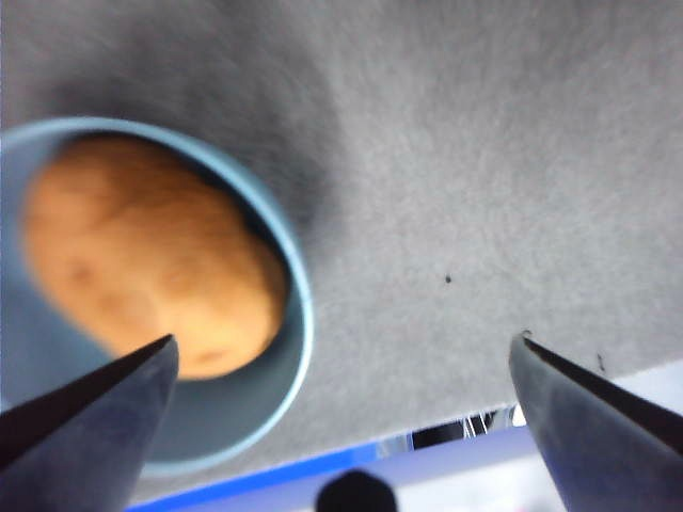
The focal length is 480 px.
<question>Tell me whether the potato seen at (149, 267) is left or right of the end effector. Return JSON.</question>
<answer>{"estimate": "left"}</answer>
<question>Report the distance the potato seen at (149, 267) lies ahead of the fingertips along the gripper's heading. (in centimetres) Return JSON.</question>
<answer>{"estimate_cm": 1.3}</answer>
